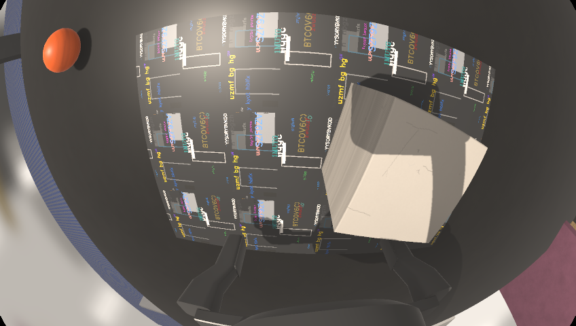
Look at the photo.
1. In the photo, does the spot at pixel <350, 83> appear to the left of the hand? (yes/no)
no
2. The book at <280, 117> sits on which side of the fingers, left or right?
Should be left.
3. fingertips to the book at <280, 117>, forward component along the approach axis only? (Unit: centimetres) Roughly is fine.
2 cm ahead.
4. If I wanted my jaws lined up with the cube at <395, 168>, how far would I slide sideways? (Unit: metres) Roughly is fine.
Something like 0.02 m right.
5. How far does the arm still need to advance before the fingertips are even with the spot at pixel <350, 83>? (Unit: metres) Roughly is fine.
0.02 m from the fingertips.
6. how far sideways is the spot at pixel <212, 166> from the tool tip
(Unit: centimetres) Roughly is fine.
6 cm left, approximately.
